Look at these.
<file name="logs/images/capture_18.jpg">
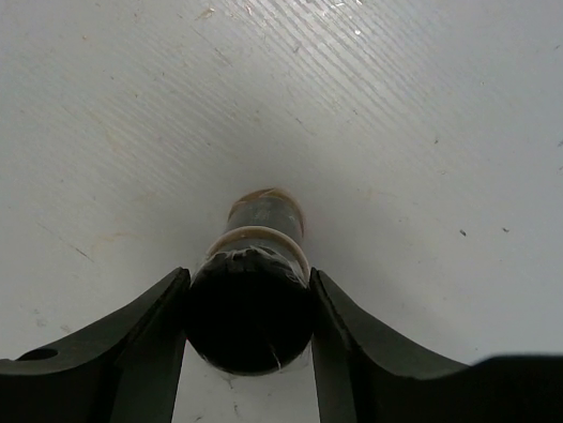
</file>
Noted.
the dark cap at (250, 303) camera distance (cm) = 12.3
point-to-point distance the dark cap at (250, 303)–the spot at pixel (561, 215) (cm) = 18.5
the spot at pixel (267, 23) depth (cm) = 19.9
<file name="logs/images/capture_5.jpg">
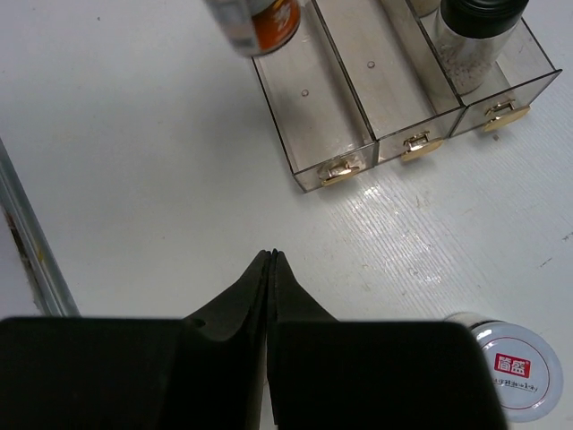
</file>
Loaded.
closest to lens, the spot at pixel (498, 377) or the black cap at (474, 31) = spot at pixel (498, 377)
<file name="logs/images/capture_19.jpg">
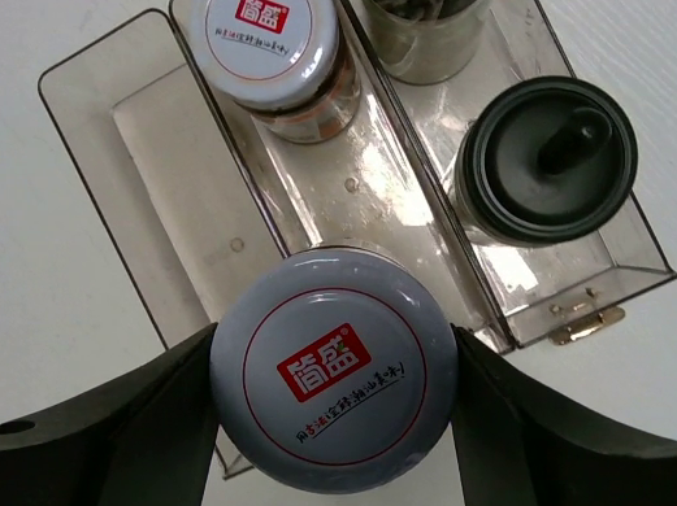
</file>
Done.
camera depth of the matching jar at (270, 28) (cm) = 20.9
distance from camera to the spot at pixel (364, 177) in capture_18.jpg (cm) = 21.8
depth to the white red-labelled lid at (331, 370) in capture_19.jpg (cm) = 12.1
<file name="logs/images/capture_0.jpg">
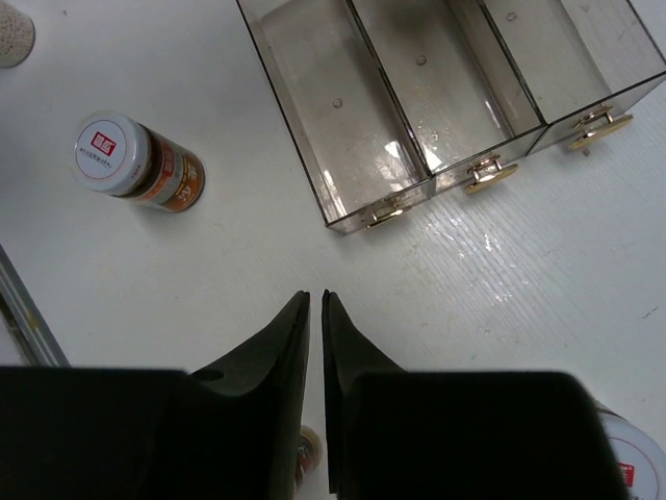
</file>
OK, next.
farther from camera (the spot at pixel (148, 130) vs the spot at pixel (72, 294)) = spot at pixel (72, 294)
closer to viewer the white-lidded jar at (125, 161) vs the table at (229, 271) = white-lidded jar
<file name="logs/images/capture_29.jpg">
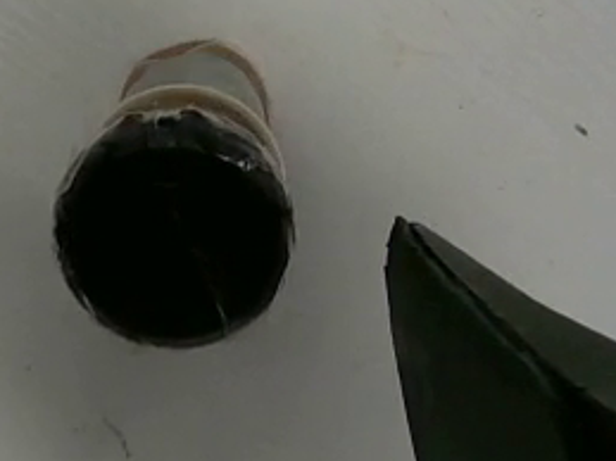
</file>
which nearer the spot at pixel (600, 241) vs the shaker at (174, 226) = shaker at (174, 226)
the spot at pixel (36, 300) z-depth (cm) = 26.8
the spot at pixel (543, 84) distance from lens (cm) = 25.8
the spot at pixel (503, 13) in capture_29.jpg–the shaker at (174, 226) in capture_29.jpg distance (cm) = 13.6
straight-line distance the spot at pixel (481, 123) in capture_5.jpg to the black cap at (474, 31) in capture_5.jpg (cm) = 9.4
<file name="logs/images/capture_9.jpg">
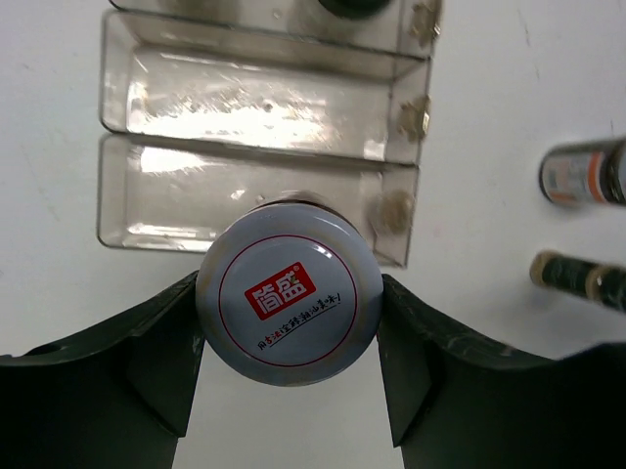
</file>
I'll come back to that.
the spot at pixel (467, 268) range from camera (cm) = 38.2
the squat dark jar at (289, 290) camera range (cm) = 12.0
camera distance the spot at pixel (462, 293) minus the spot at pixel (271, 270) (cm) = 26.6
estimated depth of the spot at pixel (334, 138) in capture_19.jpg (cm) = 30.6
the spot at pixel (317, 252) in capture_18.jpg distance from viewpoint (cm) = 22.9
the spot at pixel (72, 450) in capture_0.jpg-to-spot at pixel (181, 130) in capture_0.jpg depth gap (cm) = 36.2
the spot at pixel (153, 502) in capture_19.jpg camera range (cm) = 9.2
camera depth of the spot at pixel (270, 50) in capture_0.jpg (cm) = 37.7
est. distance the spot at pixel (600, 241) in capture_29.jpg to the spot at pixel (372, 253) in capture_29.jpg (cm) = 6.5
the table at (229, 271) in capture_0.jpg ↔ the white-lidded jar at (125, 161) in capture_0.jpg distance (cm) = 12.6
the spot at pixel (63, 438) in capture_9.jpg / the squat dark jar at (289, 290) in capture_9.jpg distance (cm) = 6.9
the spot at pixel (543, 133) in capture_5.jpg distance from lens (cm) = 33.8
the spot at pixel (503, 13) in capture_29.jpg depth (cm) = 25.1
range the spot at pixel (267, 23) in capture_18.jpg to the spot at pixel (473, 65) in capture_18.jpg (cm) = 9.9
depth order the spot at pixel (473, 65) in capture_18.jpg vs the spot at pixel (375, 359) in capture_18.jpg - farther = spot at pixel (473, 65) in capture_18.jpg
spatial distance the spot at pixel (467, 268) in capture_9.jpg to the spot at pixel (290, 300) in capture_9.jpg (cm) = 31.0
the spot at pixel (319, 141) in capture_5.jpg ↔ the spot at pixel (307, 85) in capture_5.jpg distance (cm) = 7.1
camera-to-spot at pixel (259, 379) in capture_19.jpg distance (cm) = 12.3
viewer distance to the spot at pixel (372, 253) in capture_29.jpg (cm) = 27.2
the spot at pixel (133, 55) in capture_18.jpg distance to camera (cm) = 20.3
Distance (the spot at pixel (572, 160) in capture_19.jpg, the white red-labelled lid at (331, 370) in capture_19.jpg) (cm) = 10.1
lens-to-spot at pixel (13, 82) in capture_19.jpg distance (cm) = 33.5
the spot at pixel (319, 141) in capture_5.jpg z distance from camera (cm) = 38.4
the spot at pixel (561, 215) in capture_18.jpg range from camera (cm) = 22.1
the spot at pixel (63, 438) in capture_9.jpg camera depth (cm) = 6.3
